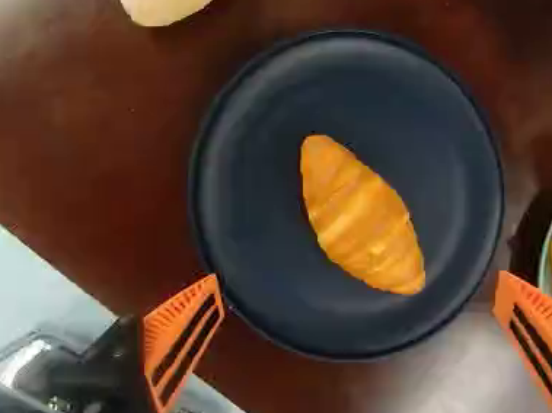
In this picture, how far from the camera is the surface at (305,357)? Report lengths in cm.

Depth: 27 cm.

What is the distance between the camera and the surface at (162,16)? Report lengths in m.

Its depth is about 0.25 m.

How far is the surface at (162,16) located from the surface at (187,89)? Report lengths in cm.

About 5 cm, straight-line.

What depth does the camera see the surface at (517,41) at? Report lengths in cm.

29 cm, roughly.

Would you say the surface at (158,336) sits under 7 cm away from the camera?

No

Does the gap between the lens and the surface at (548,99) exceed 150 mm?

Yes

